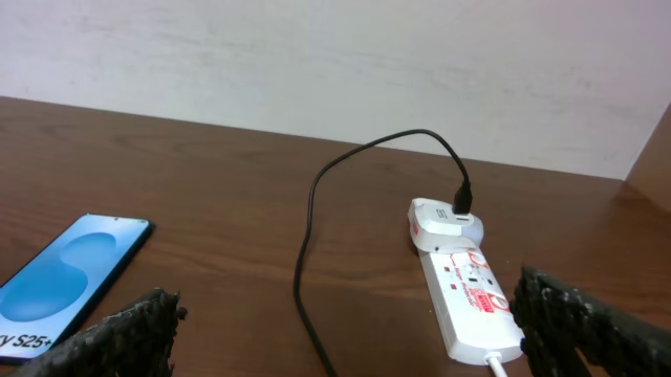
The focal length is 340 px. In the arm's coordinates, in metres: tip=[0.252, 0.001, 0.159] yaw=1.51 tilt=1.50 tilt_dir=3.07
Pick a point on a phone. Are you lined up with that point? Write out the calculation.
Phone: pixel (72, 273)
Where the gripper would land if lowered vertically: below the picture
Gap right in the picture ≈ -0.204 m
Gap up in the picture ≈ 0.149 m
Picture right, in the arm's axes = (cos(yaw), sin(yaw)) = (cos(1.51), sin(1.51)) = (0.061, 0.998)
Picture up, in the arm's axes = (-sin(yaw), cos(yaw)) = (-0.998, 0.061)
Move = gap right × picture right + gap up × picture up = -0.204 × (0.061, 0.998) + 0.149 × (-0.998, 0.061) = (-0.161, -0.195) m
New position = tip + move = (0.252, 0.001) + (-0.161, -0.195) = (0.091, -0.194) m
Distance to move = √((-0.161)² + (-0.195)²) = 0.253 m
Lined up (within 0.02 m)? 0.253 ≥ 0.02, so no
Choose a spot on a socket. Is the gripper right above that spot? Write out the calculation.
Socket: pixel (473, 298)
Where the gripper would land if lowered vertically: below the picture
Gap right in the picture ≈ 0.142 m
Gap up in the picture ≈ 0.149 m
Picture right, in the arm's axes = (cos(yaw), sin(yaw)) = (cos(1.51), sin(1.51)) = (0.061, 0.998)
Picture up, in the arm's axes = (-sin(yaw), cos(yaw)) = (-0.998, 0.061)
Move = gap right × picture right + gap up × picture up = 0.142 × (0.061, 0.998) + 0.149 × (-0.998, 0.061) = (-0.140, 0.151) m
New position = tip + move = (0.252, 0.001) + (-0.140, 0.151) = (0.112, 0.152) m
Distance to move = √((-0.140)² + 0.151²) = 0.206 m
Lined up (within 0.02 m)? 0.206 ≥ 0.02, so no
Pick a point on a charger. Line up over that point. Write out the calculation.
Charger: pixel (307, 230)
Where the gripper would land if lowered vertically: below the picture
Gap right in the picture ≈ -0.009 m
Gap up in the picture ≈ 0.249 m
Picture right, in the arm's axes = (cos(yaw), sin(yaw)) = (cos(1.51), sin(1.51)) = (0.061, 0.998)
Picture up, in the arm's axes = (-sin(yaw), cos(yaw)) = (-0.998, 0.061)
Move = gap right × picture right + gap up × picture up = -0.009 × (0.061, 0.998) + 0.249 × (-0.998, 0.061) = (-0.249, 0.006) m
New position = tip + move = (0.252, 0.001) + (-0.249, 0.006) = (0.003, 0.007) m
Distance to move = √((-0.249)² + 0.006²) = 0.249 m
Lined up before the move (within 0.02 m)? 0.249 ≥ 0.02, so no
